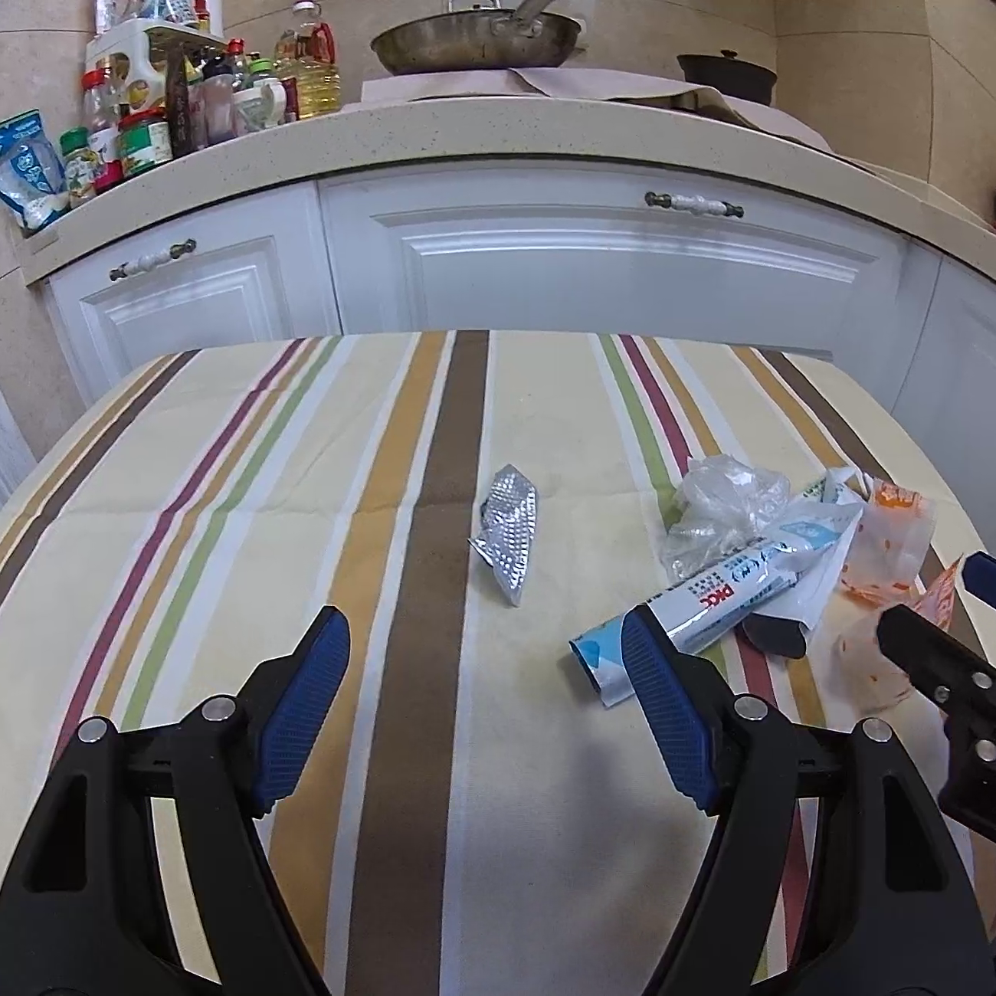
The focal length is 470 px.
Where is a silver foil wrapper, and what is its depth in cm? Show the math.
Pixel: (508, 532)
Endpoints: (479, 528), (533, 539)
Size in pixels = √((533 − 479)² + (539 − 528)²) = 55 px
Physical size ≈ 2.5 cm
Depth = focal length × physical size ÷ size in pixels = 470 × 2.5 ÷ 55 = 21.4 cm
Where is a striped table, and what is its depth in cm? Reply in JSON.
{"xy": [255, 536], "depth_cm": 23.0}
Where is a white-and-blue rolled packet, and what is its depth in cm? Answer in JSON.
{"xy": [701, 613], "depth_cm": 15.0}
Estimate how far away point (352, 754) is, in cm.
14.9
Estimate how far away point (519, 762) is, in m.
0.147
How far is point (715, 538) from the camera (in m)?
0.193
